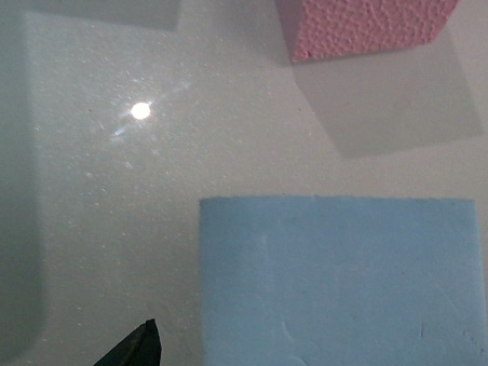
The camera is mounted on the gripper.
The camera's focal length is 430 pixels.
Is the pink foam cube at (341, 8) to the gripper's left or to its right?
Right
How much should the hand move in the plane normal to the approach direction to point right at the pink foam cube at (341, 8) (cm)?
1.0 centimeters right / 6.1 centimeters up
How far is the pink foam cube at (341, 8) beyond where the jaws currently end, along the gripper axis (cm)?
8.4 centimeters
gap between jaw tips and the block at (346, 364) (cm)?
2.1 centimeters
